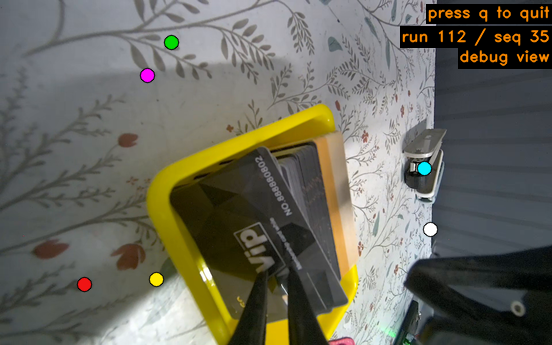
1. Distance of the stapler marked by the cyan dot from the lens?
about 31.6 centimetres
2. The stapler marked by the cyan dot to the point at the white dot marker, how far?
about 27.0 centimetres
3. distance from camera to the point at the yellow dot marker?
about 9.2 centimetres
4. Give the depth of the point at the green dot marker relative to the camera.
about 8.8 centimetres
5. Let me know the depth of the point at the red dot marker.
about 7.5 centimetres
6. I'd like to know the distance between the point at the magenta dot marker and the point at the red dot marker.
about 8.3 centimetres
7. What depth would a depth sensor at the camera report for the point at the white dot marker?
about 49.1 centimetres
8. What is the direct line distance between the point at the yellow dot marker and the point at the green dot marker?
about 10.3 centimetres
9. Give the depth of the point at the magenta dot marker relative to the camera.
about 8.3 centimetres
